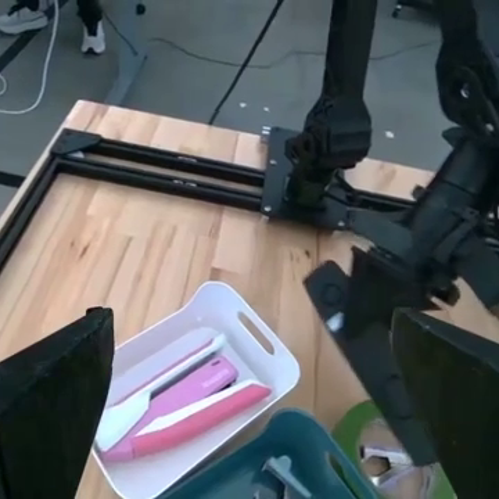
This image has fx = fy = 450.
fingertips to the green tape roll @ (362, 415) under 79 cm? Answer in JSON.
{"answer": true}
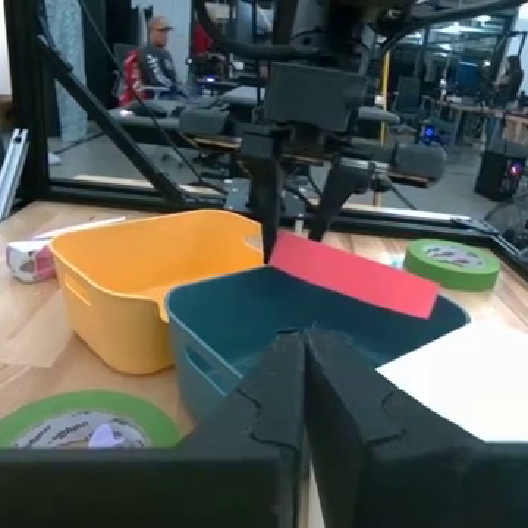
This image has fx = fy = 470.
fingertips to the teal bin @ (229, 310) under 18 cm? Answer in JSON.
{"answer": false}
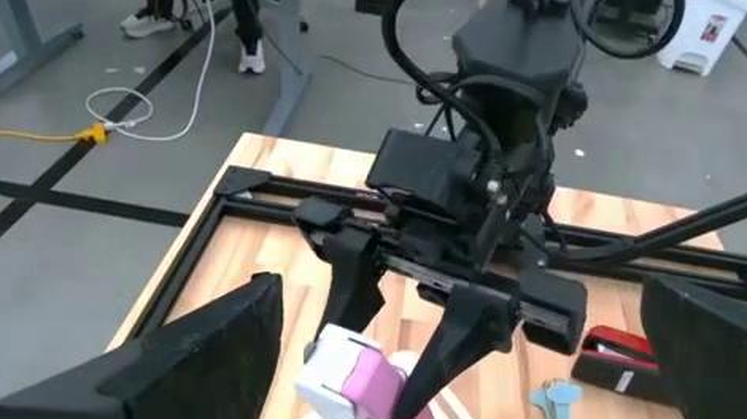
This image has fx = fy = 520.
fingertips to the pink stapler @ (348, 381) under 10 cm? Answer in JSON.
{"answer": false}
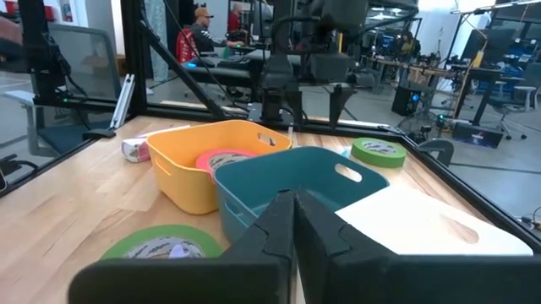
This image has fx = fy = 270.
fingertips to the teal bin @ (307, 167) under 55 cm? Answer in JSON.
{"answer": true}
